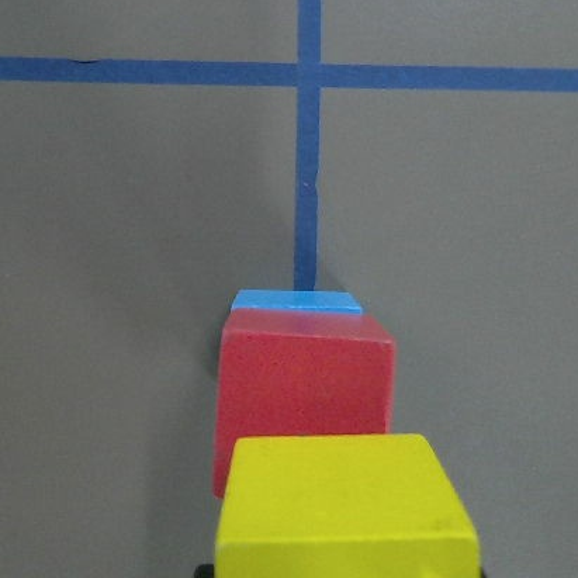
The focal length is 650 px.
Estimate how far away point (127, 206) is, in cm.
28.0
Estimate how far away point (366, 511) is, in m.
0.14
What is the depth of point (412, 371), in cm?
28.6
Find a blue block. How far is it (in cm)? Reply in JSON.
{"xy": [279, 300], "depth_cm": 25.3}
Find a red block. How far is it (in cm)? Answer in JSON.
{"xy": [303, 373], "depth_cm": 19.2}
